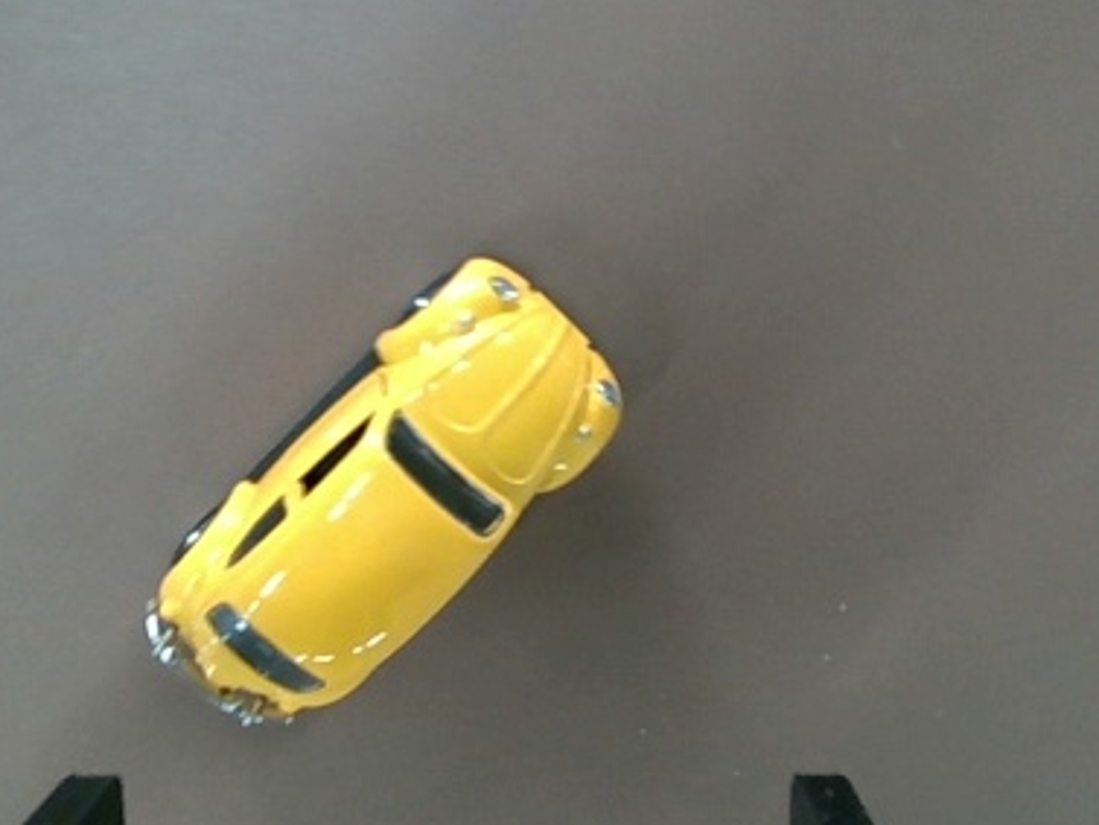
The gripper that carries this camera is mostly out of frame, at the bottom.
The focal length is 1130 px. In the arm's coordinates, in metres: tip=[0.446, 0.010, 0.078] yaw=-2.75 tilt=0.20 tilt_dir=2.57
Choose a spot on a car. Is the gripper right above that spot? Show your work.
Car: pixel (383, 505)
Going straight down, the gripper lands at: (442, 604)
Error right in the image ≈ -0.010 m
Error up in the image ≈ 0.023 m
Image right, in the arm's axes = (cos(yaw), sin(yaw)) = (cos(-2.75), sin(-2.75)) = (-0.924, -0.382)
Image up, in the arm's axes = (-sin(yaw), cos(yaw)) = (0.382, -0.924)
Move = error right · image right + error up · image up = -0.010 · (-0.924, -0.382) + 0.023 · (0.382, -0.924) = (0.018, -0.017) m
Target = tip + move = (0.446, 0.010) + (0.018, -0.017) = (0.464, -0.007) m
Distance to move = √(0.018² + (-0.017)²) = 0.025 m
Lined up (within 0.02 m)? 0.025 ≥ 0.02, so no
